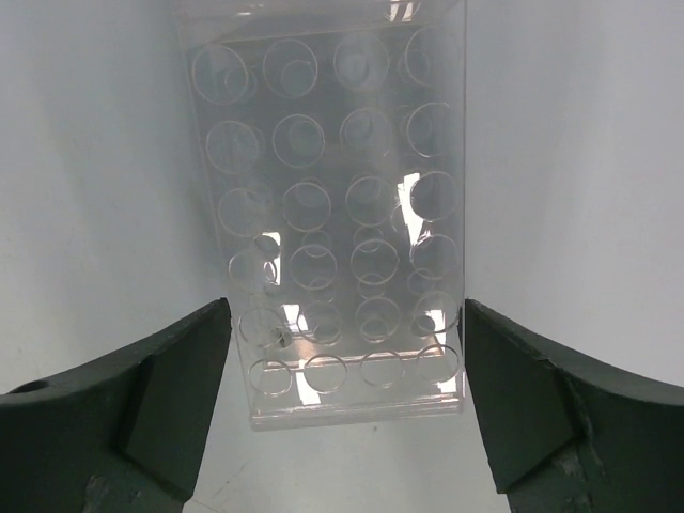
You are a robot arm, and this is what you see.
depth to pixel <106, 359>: 3.6 in
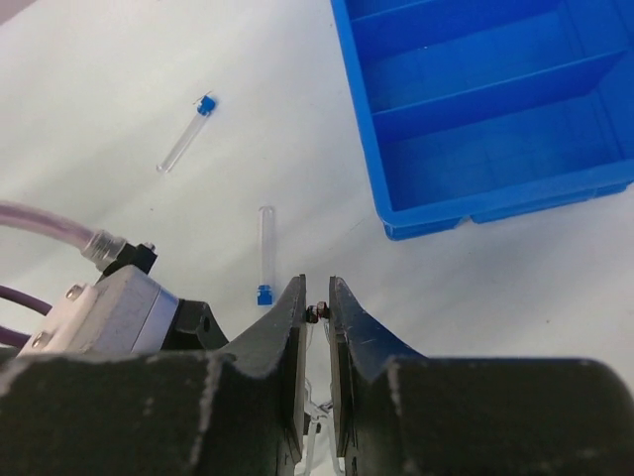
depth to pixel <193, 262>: 14.2 in
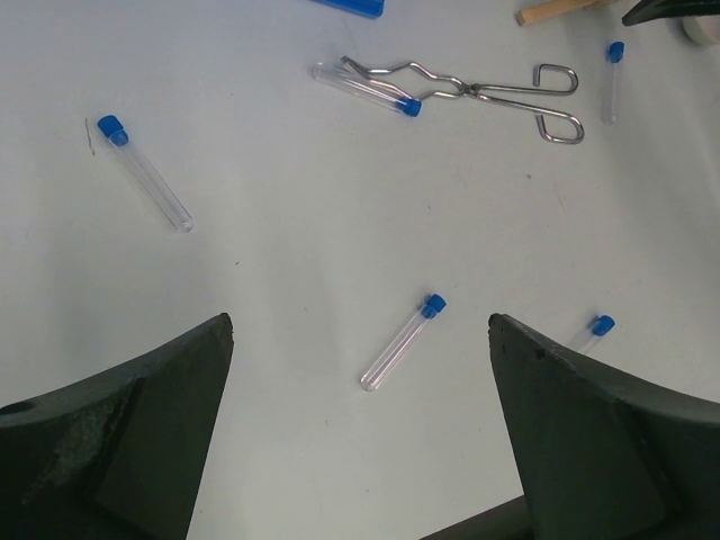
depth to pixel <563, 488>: 3.7 in
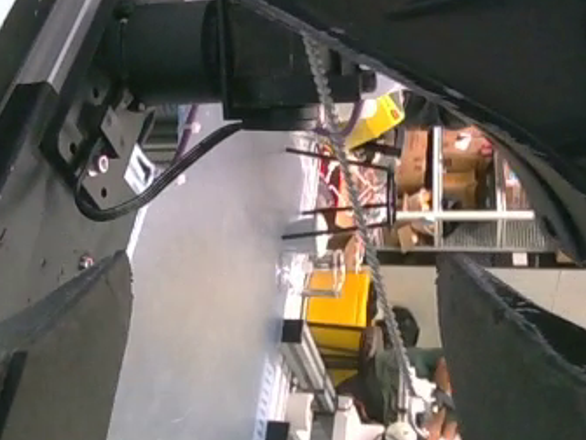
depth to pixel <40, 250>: 13.6 in
